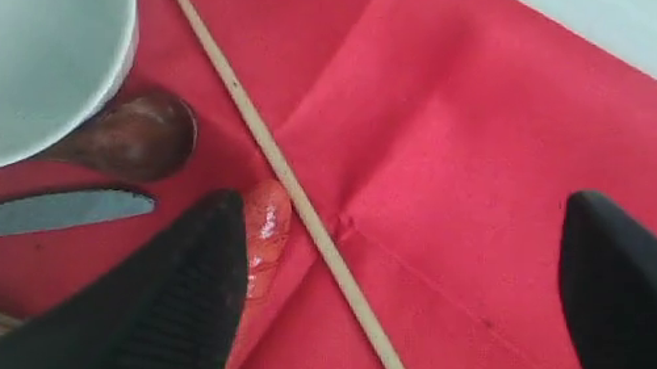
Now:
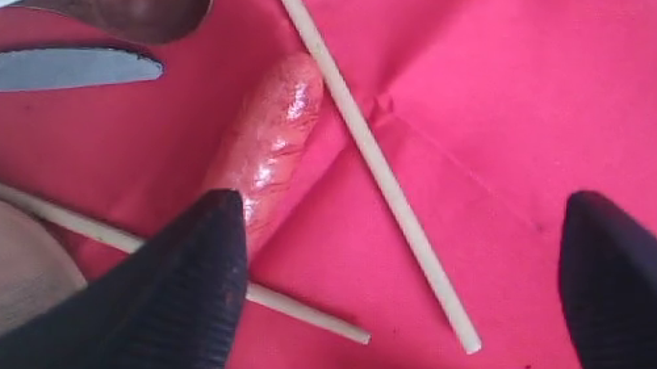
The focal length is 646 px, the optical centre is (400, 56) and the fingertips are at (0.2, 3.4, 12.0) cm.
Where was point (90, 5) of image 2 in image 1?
[93, 154]
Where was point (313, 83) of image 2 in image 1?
[281, 205]
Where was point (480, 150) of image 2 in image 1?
[430, 256]
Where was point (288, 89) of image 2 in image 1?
[260, 212]
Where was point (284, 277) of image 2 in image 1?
out of view
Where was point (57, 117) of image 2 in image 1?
[63, 253]
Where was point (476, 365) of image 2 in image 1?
out of view
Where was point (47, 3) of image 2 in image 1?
[58, 154]
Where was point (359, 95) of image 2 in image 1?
[324, 214]
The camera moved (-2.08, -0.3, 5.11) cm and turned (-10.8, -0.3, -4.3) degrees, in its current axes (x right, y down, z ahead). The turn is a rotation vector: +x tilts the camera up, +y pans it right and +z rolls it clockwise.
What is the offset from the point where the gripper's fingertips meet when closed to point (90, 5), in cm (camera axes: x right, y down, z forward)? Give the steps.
In image 1: (93, 154)
Lens distortion: small
With the camera's turn undone = (93, 154) rotated by (10.8, 0.3, 4.3) degrees = (97, 9)
Parallax in x = 97 - 90 = 7 px, too small to triangulate
Estimated depth ~ 24.9 cm
Right of the camera = (x - centre x) * depth / focal length = (90 - 400) * 24.9 / 646 = -11.9 cm
Down from the camera = (y - centre y) * depth / focal length = (5 - 56) * 24.9 / 646 = -2.0 cm
Offset = (right, down, depth) - fingertips = (-11.9, -2.0, 24.9) - (0.2, 3.4, 12.0) = (-12.1, -5.4, 12.9) cm
Is that point where the fingertips would close? no
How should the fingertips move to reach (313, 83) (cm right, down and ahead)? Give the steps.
In image 1: (281, 205)
Lens distortion: small
With the camera's turn undone = (281, 205) rotated by (10.8, 0.3, 4.3) degrees = (281, 72)
Parallax in x = 281 - 313 = -32 px
Pixels from centre = 281 - 400 = -119 px
Depth = (focal length * move right - pixels from centre * move ahead) / parallax = (646 * (-2.08) - (-119) * 5.11) / (-32) = (-1343.68 - (-608.09)) / (-32) = -735.59 / (-32) = 23.0 cm
Right of the camera = (x - centre x) * depth / focal length = (313 - 400) * 23.0 / 646 = -3.1 cm
Down from the camera = (y - centre y) * depth / focal length = (83 - 56) * 23.0 / 646 = 1.0 cm
Offset = (right, down, depth) - fingertips = (-3.1, 1.0, 23.0) - (0.2, 3.4, 12.0) = (-3.3, -2.4, 11.0) cm
Is that point where the fingertips would close? no
